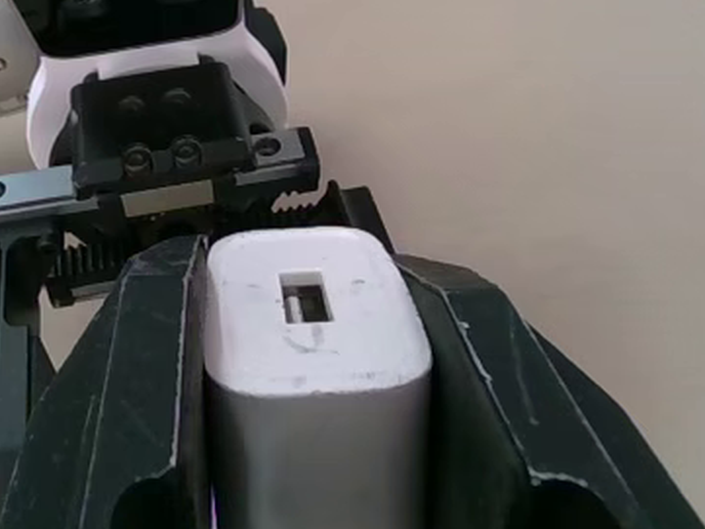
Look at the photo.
### What is the distance between the camera and the white charger @ (315,416)?
about 2.9 inches

### am i right that the point at (79,90) is further from camera than the point at (471,395)
yes

### Tell me how far into the scene the point at (43,129) sits, measured from the camera.
about 7.2 inches

### Tell me the distance between the camera and the point at (223,444).
about 2.9 inches

### Tell me: the point at (147,264) or the point at (248,168), which is nearer the camera?
the point at (147,264)

